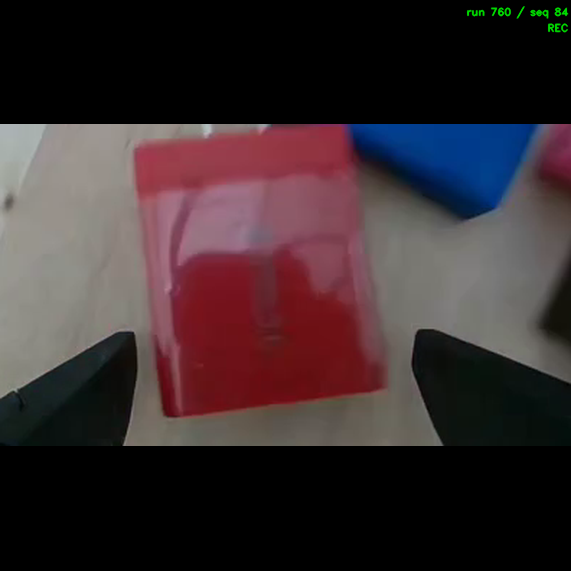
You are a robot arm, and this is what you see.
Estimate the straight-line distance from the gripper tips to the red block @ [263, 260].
2.3 cm.

